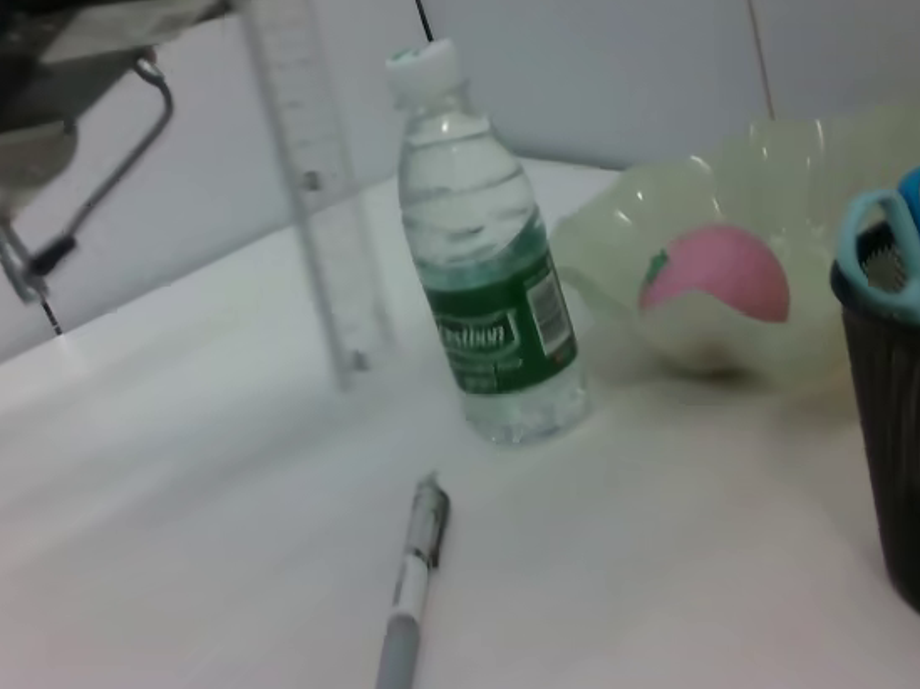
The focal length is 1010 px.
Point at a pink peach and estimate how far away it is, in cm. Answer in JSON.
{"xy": [716, 282], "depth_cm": 43.6}
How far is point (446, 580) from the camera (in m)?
0.393
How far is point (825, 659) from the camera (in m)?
0.306
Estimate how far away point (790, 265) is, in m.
0.530
